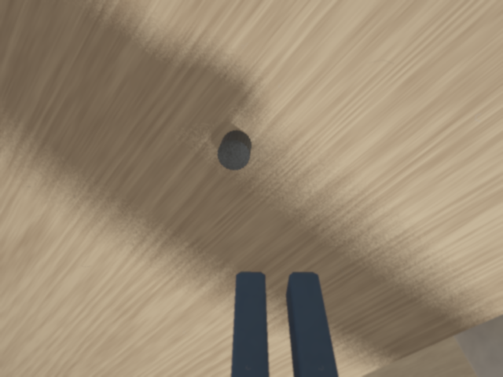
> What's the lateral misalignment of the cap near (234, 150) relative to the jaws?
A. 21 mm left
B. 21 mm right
A.
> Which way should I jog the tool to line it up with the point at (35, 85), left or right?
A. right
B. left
B.
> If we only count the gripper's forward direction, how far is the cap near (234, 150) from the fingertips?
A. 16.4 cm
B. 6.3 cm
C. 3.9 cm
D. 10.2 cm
D.
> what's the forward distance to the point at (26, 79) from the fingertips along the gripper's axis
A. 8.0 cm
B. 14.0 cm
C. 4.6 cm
B.
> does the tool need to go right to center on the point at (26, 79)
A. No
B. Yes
A.
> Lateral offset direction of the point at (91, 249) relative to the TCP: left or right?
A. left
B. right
A.
